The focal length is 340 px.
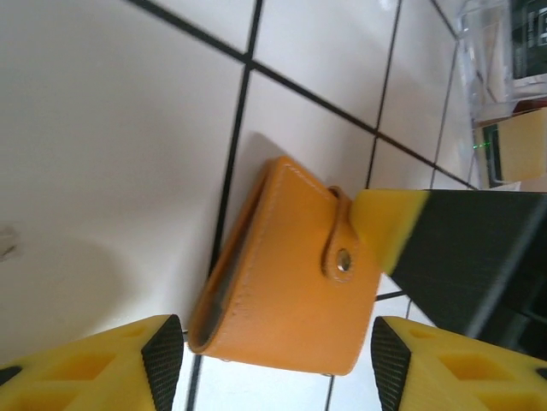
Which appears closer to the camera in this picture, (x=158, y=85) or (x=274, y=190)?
(x=158, y=85)

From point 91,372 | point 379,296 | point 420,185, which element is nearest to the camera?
point 91,372

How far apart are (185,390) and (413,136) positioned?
0.202 meters

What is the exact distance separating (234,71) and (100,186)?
0.059m

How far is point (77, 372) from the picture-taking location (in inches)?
2.76

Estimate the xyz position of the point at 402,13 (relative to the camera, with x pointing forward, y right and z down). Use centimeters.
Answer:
(19.4, 7.5, -11.2)

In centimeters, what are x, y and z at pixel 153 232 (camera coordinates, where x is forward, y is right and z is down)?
(10.5, -3.7, 0.8)

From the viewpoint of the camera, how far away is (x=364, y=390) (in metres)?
0.230

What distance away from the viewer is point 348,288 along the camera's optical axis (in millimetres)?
163

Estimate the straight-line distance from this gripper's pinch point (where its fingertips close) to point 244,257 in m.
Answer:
0.031

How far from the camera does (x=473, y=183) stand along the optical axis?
35.1 cm

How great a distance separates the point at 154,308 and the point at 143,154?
4.9 cm

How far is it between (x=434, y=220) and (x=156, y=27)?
0.110 metres

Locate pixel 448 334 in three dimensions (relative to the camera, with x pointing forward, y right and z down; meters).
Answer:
(0.077, 0.040, 0.029)

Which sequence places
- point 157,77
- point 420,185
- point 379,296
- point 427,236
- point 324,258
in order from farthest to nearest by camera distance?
point 420,185 → point 379,296 → point 324,258 → point 427,236 → point 157,77

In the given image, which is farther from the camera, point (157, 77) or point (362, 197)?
point (362, 197)

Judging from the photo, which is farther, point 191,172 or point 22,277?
point 191,172

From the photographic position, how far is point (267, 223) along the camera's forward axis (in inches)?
4.77

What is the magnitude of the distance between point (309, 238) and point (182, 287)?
5.4 centimetres

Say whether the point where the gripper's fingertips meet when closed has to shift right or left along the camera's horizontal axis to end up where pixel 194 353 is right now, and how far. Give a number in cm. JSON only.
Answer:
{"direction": "left", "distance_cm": 2.8}

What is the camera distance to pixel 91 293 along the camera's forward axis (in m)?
0.094

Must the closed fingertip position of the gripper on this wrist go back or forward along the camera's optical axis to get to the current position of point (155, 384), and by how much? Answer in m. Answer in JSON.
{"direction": "back", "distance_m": 0.018}

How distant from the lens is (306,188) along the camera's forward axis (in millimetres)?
133

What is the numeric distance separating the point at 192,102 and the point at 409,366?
0.093 m

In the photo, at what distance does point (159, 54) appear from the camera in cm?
9.8

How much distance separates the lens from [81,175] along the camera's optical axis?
8.8 centimetres

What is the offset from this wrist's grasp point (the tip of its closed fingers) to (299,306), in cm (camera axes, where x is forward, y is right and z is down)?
(4.6, 1.0, 0.6)
